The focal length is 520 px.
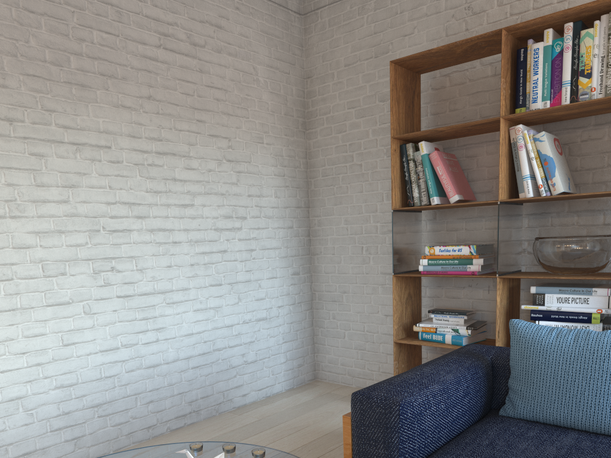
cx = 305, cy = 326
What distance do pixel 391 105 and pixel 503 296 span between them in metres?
1.30

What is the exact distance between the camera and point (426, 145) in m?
3.09

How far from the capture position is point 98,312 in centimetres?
287

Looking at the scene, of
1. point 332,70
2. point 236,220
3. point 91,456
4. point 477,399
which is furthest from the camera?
point 332,70

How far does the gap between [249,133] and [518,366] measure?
2457 mm

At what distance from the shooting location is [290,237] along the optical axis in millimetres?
3988

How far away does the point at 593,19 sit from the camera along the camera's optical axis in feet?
8.34

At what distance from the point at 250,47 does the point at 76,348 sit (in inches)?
91.2

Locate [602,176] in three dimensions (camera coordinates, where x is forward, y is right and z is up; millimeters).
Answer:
(2790, 1595, 800)

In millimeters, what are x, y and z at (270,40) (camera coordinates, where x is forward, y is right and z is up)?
(3679, -247, 2017)

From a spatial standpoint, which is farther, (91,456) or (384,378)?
(384,378)

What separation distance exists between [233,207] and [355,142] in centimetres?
103

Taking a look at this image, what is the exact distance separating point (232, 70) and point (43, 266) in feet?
5.96

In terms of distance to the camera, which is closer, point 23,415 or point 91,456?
point 23,415

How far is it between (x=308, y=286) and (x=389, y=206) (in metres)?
0.94

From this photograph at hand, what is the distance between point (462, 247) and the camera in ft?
9.86

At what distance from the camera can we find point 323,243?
4098 millimetres

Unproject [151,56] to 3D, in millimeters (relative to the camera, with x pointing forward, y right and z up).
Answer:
(2991, -884, 1548)

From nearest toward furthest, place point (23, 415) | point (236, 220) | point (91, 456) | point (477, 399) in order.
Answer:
point (477, 399) < point (23, 415) < point (91, 456) < point (236, 220)

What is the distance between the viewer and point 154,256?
10.2ft

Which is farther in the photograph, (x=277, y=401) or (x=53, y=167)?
(x=277, y=401)

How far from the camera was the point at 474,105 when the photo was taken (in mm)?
3177

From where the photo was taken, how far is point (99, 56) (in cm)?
276
